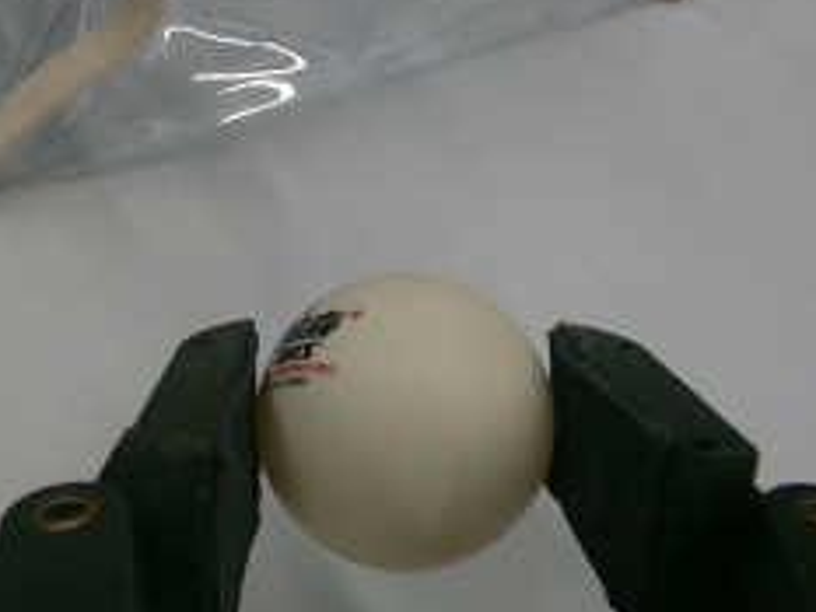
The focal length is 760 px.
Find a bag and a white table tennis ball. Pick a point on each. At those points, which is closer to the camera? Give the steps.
Bag: at (295, 15), depth: about 23.1 cm
White table tennis ball: at (408, 407), depth: about 8.0 cm
Comparison: 8.0 < 23.1
Closer to the camera: white table tennis ball
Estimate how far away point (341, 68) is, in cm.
22.2
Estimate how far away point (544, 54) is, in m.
0.239
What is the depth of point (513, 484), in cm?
8.5
